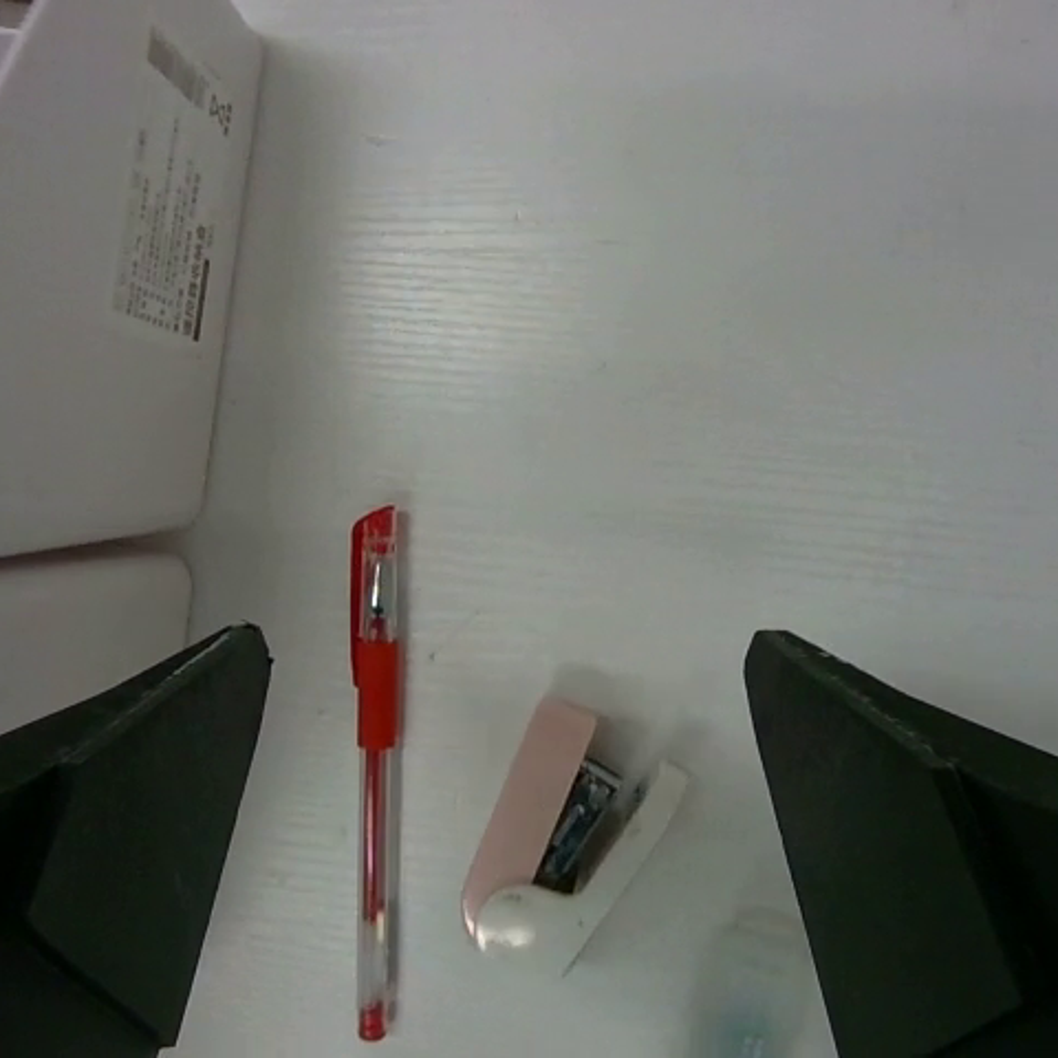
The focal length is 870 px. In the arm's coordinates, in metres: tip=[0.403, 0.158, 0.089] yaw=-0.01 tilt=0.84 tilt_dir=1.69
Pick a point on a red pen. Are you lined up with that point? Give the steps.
Red pen: at (373, 534)
Going straight down, the gripper lands at: (552, 595)
Offset right in the picture ≈ -0.048 m
Offset up in the picture ≈ 0.017 m
Picture right, in the arm's axes = (cos(yaw), sin(yaw)) = (cos(-0.01), sin(-0.01)) = (1.000, -0.010)
Picture up, in the arm's axes = (-sin(yaw), cos(yaw)) = (0.010, 1.000)
Move = offset right · picture right + offset up · picture up = -0.048 · (1.000, -0.010) + 0.017 · (0.010, 1.000) = (-0.048, 0.017) m
New position = tip + move = (0.403, 0.158) + (-0.048, 0.017) = (0.355, 0.175) m
Distance to move = √((-0.048)² + 0.017²) = 0.051 m
Lined up (within 0.02 m)? 0.051 ≥ 0.02, so no
